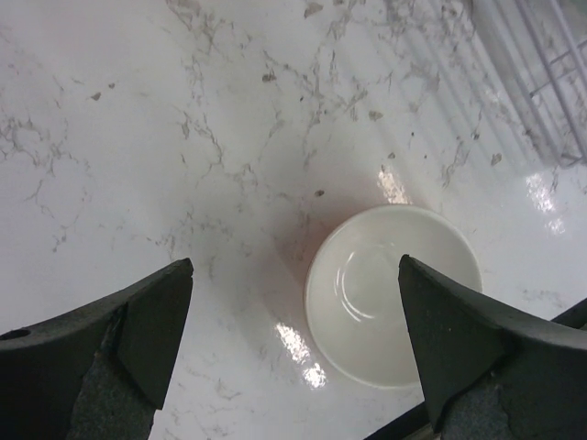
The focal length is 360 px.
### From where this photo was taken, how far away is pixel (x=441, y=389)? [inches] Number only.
4.1

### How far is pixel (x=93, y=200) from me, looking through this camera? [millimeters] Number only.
260

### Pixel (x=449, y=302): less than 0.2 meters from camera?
Yes.

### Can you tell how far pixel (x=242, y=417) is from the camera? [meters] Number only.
0.273

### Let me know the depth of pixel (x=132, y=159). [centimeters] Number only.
26.1

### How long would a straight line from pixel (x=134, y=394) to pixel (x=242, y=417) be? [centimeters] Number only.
20.5

